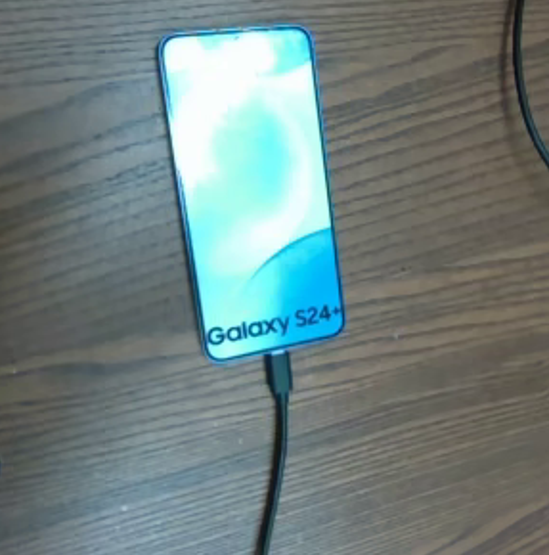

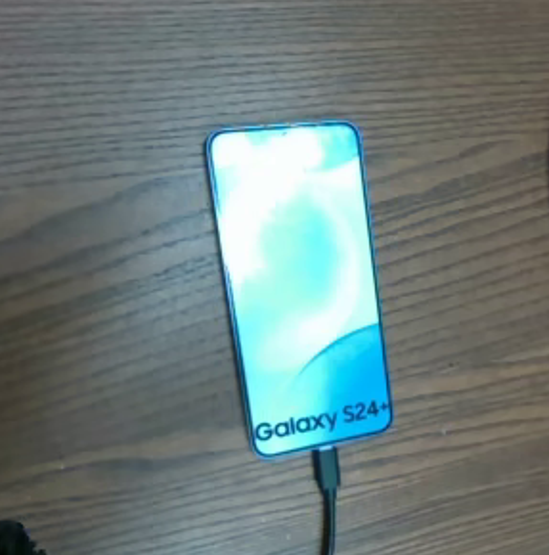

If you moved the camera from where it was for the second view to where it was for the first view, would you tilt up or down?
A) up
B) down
B)

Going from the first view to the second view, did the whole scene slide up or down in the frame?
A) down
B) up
A)

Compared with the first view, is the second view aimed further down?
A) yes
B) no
B)

